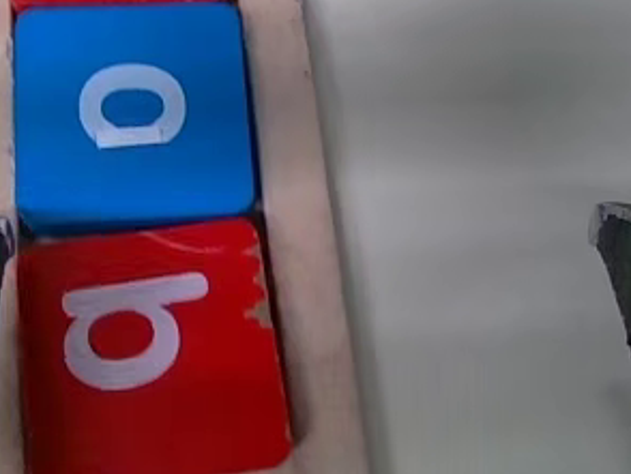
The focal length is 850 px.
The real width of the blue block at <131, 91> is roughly 0.03 meters.
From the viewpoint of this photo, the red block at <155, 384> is 0.10 meters away.
